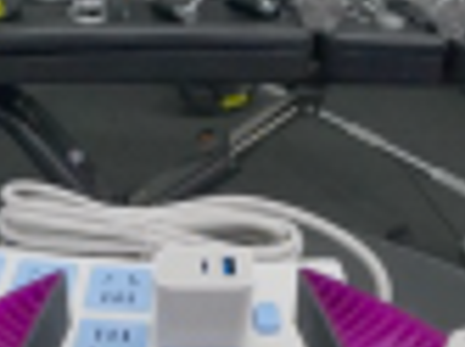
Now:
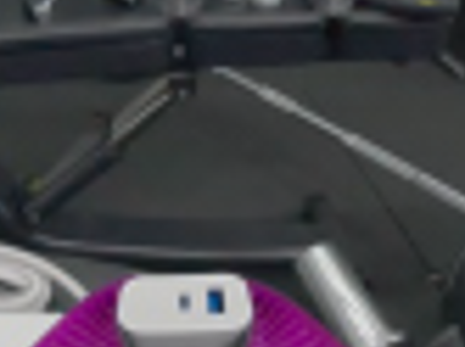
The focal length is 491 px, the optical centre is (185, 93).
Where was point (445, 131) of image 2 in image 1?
out of view
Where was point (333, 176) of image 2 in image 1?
[411, 214]
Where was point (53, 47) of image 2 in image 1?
[199, 46]
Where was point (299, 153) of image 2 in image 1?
[377, 193]
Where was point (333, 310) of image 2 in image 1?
out of view
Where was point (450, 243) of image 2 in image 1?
out of view
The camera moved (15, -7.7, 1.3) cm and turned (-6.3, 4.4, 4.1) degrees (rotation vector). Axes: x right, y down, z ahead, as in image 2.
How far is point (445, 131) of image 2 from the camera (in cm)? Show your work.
Match in image 1: out of view, so can't triangulate
Depth ≈ 160.9 cm
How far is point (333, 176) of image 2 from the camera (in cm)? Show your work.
Match in image 1: (411, 214)
Lens distortion: too large to triangulate
Depth ≈ 137.4 cm
